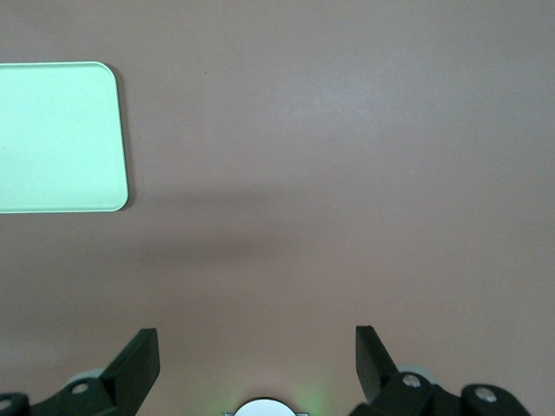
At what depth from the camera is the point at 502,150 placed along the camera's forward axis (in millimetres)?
597

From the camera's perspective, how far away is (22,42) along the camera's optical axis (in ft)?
1.906

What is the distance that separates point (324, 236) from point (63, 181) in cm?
50.5

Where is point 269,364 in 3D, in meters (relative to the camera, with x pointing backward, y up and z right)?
(-0.704, -0.327, -0.022)

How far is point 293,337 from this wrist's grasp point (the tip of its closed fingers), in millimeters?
564

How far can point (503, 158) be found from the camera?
1.967 feet

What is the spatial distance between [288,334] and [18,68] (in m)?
0.704

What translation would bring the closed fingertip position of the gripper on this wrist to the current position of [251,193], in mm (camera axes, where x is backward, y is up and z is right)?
(-463, 89, -43)

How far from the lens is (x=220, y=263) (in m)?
0.658

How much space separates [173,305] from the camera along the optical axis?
68.1 centimetres

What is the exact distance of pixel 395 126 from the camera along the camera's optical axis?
594 mm

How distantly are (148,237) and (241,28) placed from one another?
1.370 feet

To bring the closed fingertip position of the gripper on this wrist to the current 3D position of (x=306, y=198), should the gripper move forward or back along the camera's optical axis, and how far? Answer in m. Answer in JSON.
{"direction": "forward", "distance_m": 0.462}

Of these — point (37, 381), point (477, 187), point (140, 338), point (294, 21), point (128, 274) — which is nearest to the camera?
point (140, 338)

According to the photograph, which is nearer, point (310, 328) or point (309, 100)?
point (309, 100)

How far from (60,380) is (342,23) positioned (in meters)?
0.920

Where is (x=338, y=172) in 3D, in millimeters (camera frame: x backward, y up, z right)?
(-614, 67, 108)

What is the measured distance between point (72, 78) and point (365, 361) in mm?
675

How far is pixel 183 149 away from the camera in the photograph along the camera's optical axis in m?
0.613

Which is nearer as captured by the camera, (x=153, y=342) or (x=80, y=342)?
(x=153, y=342)

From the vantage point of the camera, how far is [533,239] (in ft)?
2.066

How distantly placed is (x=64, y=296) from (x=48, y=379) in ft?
0.679

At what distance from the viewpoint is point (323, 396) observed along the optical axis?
2.353 ft

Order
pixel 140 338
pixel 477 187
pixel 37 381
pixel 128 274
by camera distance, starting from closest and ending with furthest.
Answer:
pixel 140 338 < pixel 477 187 < pixel 128 274 < pixel 37 381

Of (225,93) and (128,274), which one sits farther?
(128,274)

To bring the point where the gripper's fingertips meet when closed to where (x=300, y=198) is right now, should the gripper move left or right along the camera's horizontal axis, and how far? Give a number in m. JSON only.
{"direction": "right", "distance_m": 0.049}

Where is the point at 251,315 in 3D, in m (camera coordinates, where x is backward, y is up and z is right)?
(-0.680, -0.216, -0.056)
